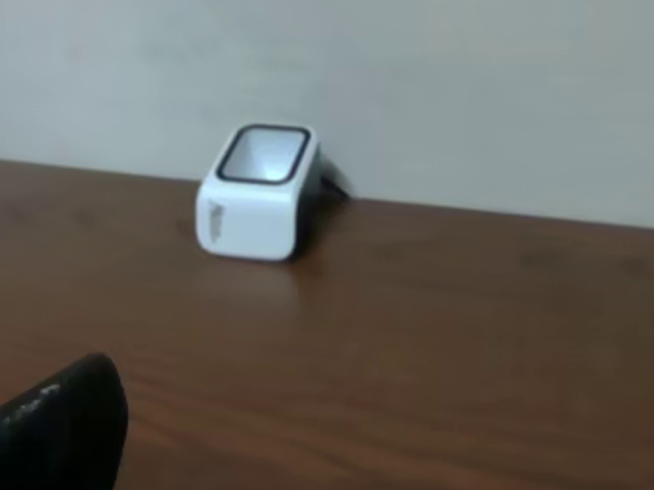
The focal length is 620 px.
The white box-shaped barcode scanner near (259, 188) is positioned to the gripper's left.
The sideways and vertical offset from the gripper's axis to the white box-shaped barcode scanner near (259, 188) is 5.3 inches left and 6.4 inches down.
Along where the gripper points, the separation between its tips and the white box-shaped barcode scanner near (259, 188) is 15.4 inches.
